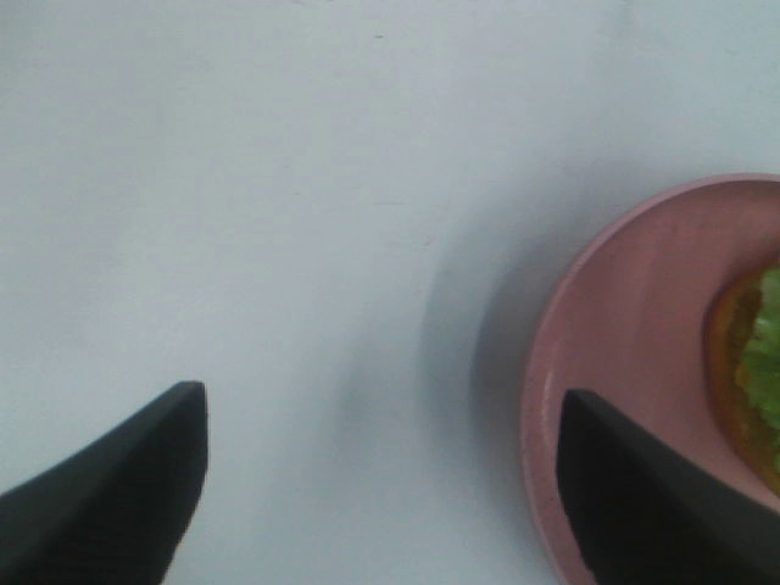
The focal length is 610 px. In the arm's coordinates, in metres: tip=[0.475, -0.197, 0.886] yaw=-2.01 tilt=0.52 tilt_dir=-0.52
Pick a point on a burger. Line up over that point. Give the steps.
Burger: pixel (755, 366)
Spot straight below the gripper: (366, 395)
Error right in the picture ≈ 0.139 m
Error up in the picture ≈ 0.014 m
Picture right, in the arm's axes = (cos(yaw), sin(yaw)) = (cos(-2.01), sin(-2.01)) = (-0.425, -0.905)
Picture up, in the arm's axes = (-sin(yaw), cos(yaw)) = (0.905, -0.425)
Move = error right × picture right + error up × picture up = 0.139 × (-0.425, -0.905) + 0.014 × (0.905, -0.425) = (-0.046, -0.132) m
Goal = tip + move = (0.475, -0.197) + (-0.046, -0.132) = (0.429, -0.329) m
Distance to move = √((-0.046)² + (-0.132)²) = 0.140 m
Lined up before the move (within 0.02 m)? 0.140 ≥ 0.02, so no
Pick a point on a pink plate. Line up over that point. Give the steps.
Pink plate: pixel (623, 317)
Spot straight below the gripper: (366, 395)
Error right in the picture ≈ 0.107 m
Error up in the picture ≈ 0.033 m
Picture right, in the arm's axes = (cos(yaw), sin(yaw)) = (cos(-2.01), sin(-2.01)) = (-0.425, -0.905)
Picture up, in the arm's axes = (-sin(yaw), cos(yaw)) = (0.905, -0.425)
Move = error right × picture right + error up × picture up = 0.107 × (-0.425, -0.905) + 0.033 × (0.905, -0.425) = (-0.016, -0.111) m
Goal = tip + move = (0.475, -0.197) + (-0.016, -0.111) = (0.459, -0.308) m
Distance to move = √((-0.016)² + (-0.111)²) = 0.112 m
Lined up before the move (within 0.02 m)? 0.112 ≥ 0.02, so no
